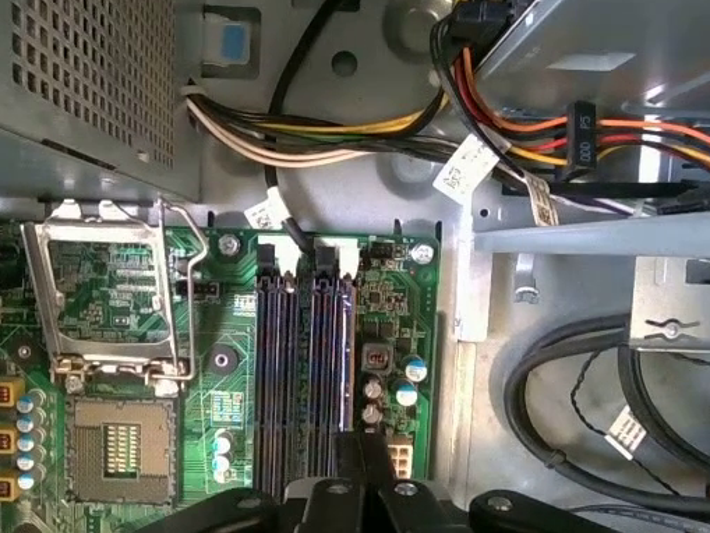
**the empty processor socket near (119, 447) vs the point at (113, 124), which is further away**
the empty processor socket near (119, 447)

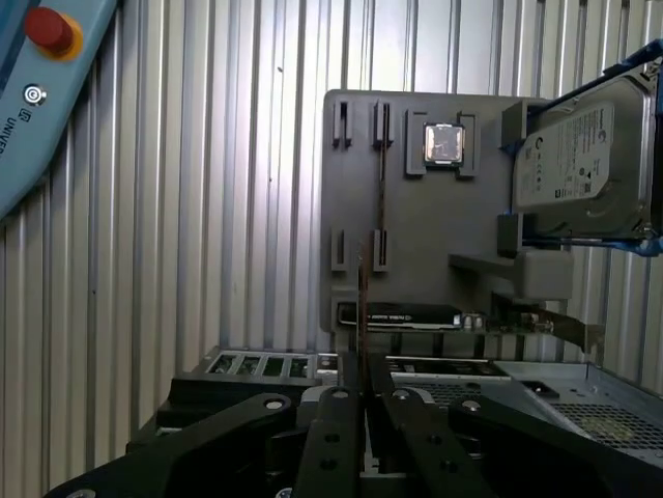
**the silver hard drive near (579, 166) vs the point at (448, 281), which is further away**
the point at (448, 281)

